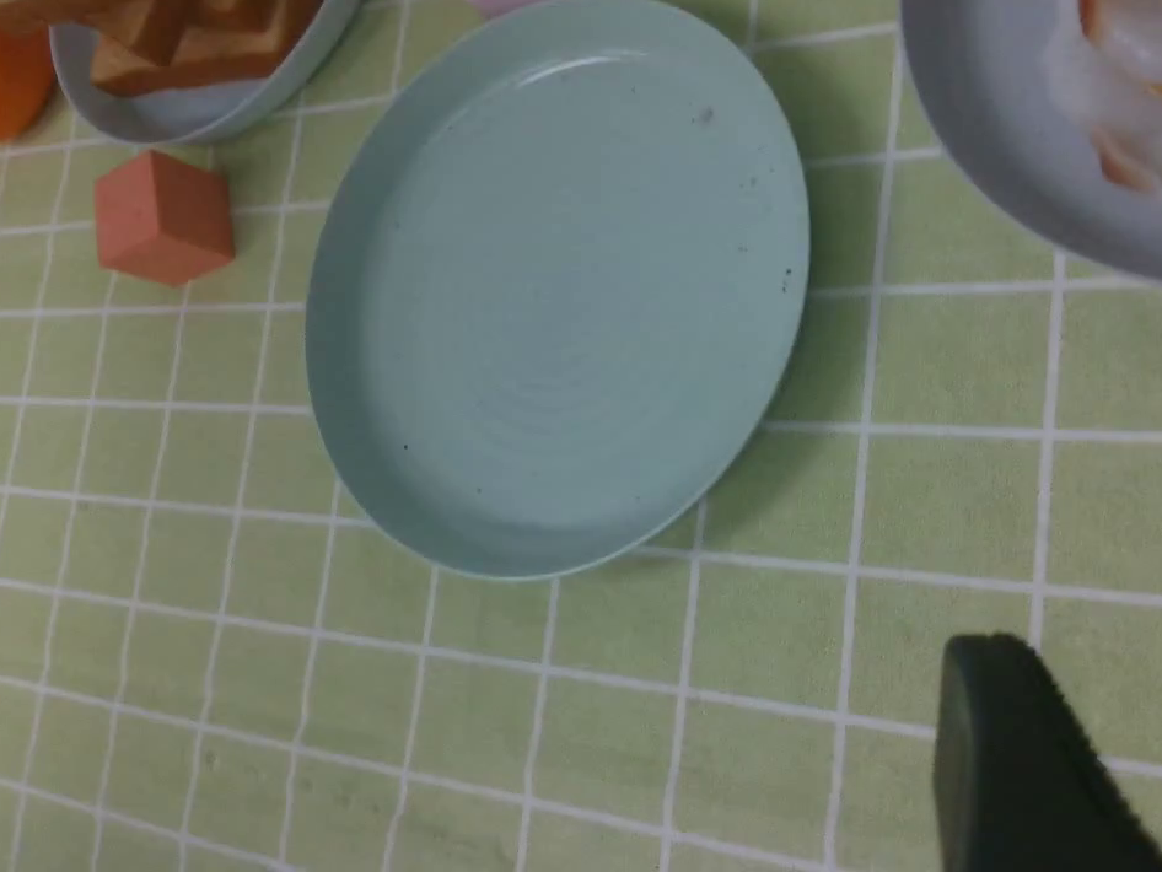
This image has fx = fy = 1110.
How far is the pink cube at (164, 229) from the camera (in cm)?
44.1
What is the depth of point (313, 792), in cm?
38.1
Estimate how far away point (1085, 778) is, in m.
0.084
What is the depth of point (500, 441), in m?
0.367
